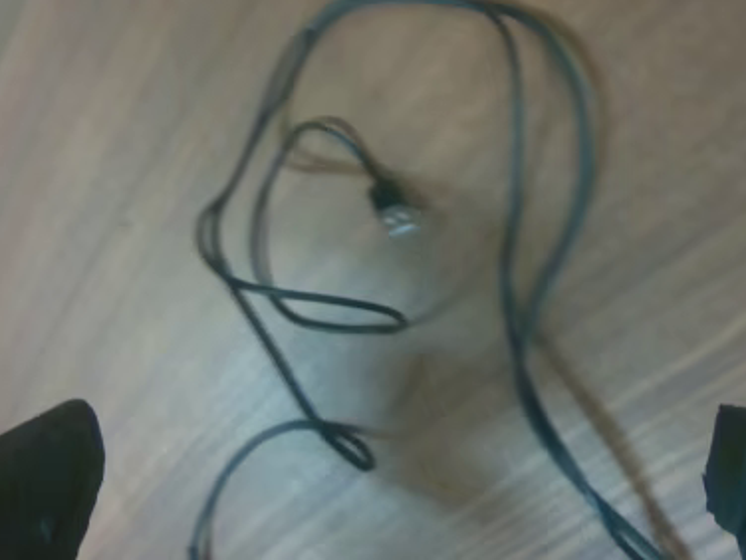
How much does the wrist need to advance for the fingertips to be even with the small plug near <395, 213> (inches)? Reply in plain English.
The approach depth from the fingertips to the small plug near <395, 213> is about 7.8 in.
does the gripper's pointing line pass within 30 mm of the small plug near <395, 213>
no
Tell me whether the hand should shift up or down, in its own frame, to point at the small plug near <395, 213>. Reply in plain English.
To aim directly at the small plug near <395, 213>, the end effector must shift, in its own frame, down.
